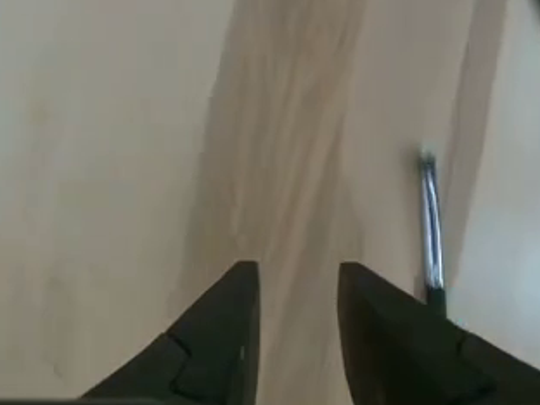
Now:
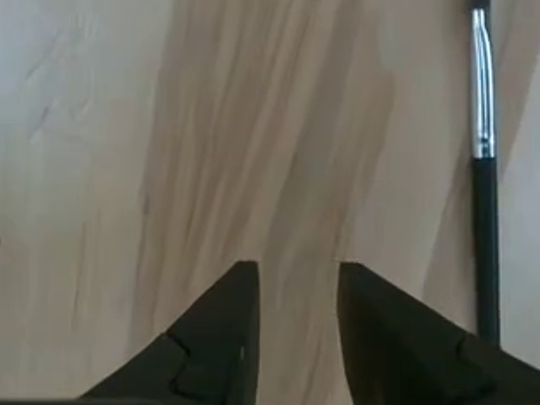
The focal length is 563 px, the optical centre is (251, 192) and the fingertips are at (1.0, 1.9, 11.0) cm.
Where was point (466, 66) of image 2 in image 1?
[418, 214]
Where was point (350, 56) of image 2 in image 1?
[330, 208]
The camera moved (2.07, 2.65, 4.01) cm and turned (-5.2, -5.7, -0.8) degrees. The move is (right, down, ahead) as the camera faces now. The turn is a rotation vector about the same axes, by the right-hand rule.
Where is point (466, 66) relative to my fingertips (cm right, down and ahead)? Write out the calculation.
Match in image 1: (418, 214)
Lens distortion: small
With the camera's turn undone = (418, 214) rotated by (5.2, 5.7, 0.8) degrees = (481, 166)
Disparity in y = 166 - 66 = 100 px
Pixels from centre = 166 - 192 = -26 px
Depth = (focal length * move down - pixels from centre * move ahead) / disparity = (563 * 2.65 - (-26) * 4.01) / 100 = (1491.95 - (-104.26)) / 100 = 1596.21 / 100 = 16.0 cm
Right of the camera = (x - centre x) * depth / focal length = (466 - 251) * 16.0 / 563 = 6.1 cm
Down from the camera = (y - centre y) * depth / focal length = (66 - 192) * 16.0 / 563 = -3.6 cm
From the fingertips = (right, down, depth) - fingertips = (6.1, -3.6, 16.0) - (1.0, 1.9, 11.0) = (5.1, -5.5, 5.0) cm
Between the fingers? no
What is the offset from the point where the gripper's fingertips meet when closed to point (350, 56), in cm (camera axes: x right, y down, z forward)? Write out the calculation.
Match in image 1: (330, 208)
Lens distortion: small
With the camera's turn undone = (330, 208) rotated by (5.2, 5.7, 0.8) degrees = (388, 158)
Disparity in y = 158 - 56 = 102 px
Pixels from centre = 158 - 192 = -34 px
Depth = (focal length * move down - pixels from centre * move ahead) / disparity = (563 * 2.65 - (-34) * 4.01) / 102 = (1491.95 - (-136.34)) / 102 = 1628.29 / 102 = 16.0 cm
Right of the camera = (x - centre x) * depth / focal length = (350 - 251) * 16.0 / 563 = 2.8 cm
Down from the camera = (y - centre y) * depth / focal length = (56 - 192) * 16.0 / 563 = -3.9 cm
From the fingertips = (right, down, depth) - fingertips = (2.8, -3.9, 16.0) - (1.0, 1.9, 11.0) = (1.8, -5.8, 5.0) cm
Between the fingers? no
